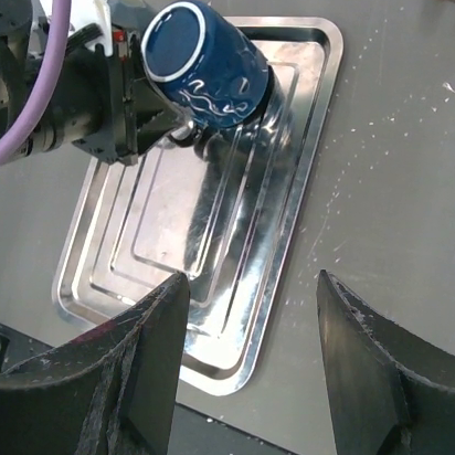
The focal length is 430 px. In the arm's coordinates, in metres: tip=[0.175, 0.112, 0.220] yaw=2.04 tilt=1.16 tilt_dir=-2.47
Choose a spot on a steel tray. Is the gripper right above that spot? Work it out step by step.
Steel tray: pixel (209, 211)
Going straight down, the gripper lands at: (372, 308)
Offset right in the image ≈ -0.150 m
Offset up in the image ≈ 0.096 m
Image right, in the arm's axes = (cos(yaw), sin(yaw)) = (cos(2.04), sin(2.04)) = (-0.452, 0.892)
Image up, in the arm's axes = (-sin(yaw), cos(yaw)) = (-0.892, -0.452)
Move = offset right × image right + offset up × image up = -0.150 × (-0.452, 0.892) + 0.096 × (-0.892, -0.452) = (-0.018, -0.177) m
Goal = tip + move = (0.175, 0.112) + (-0.018, -0.177) = (0.157, -0.065) m
Distance to move = √((-0.018)² + (-0.177)²) = 0.178 m
Lined up (within 0.02 m)? 0.178 ≥ 0.02, so no
